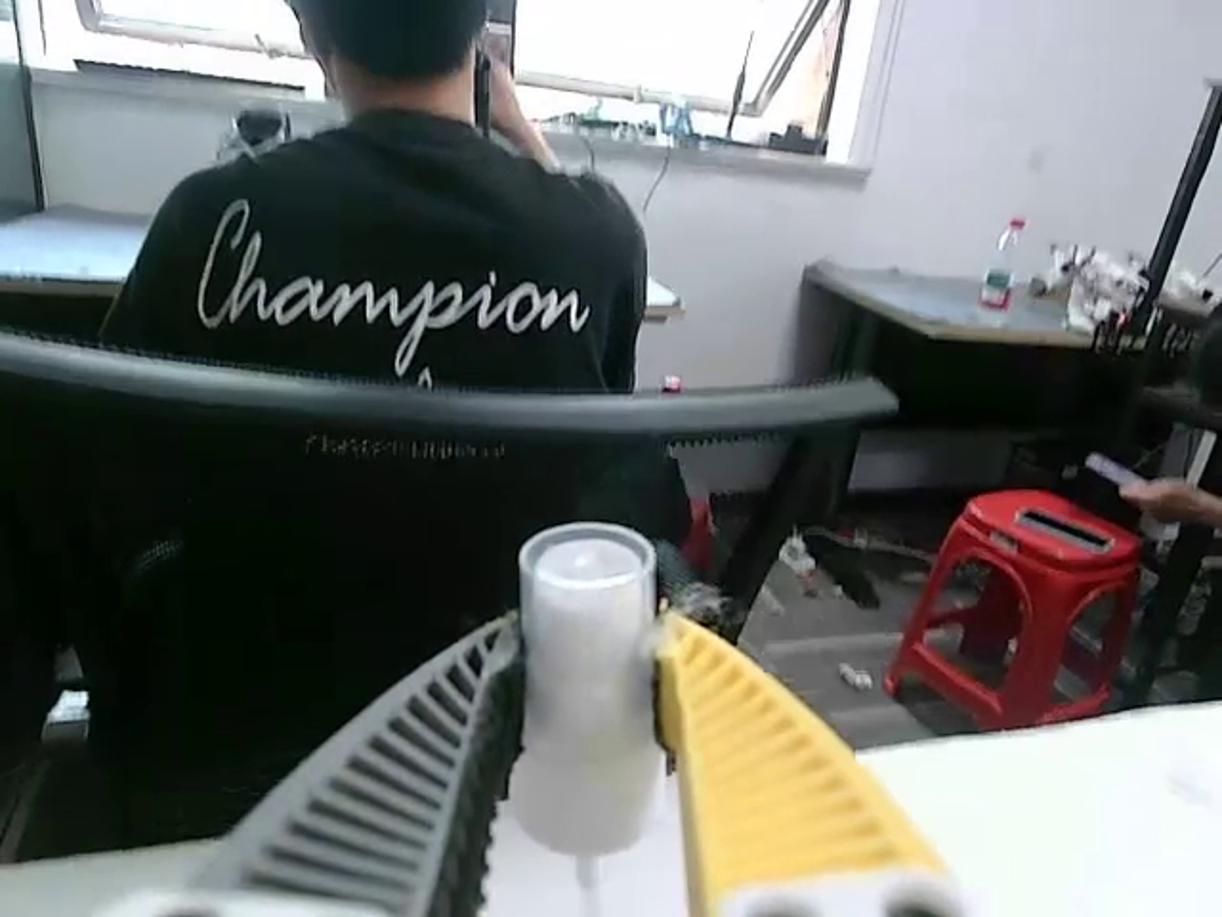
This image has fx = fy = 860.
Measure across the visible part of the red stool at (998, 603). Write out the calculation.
Physical span ~ 40.5 cm
Opposite edges: (929, 578), (1123, 649)
Apparent span = sqrt((1123 - 929)**2 + (649 - 578)**2) = 207 px
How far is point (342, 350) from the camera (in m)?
0.544
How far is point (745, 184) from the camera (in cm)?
208.5
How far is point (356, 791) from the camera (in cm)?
8.7
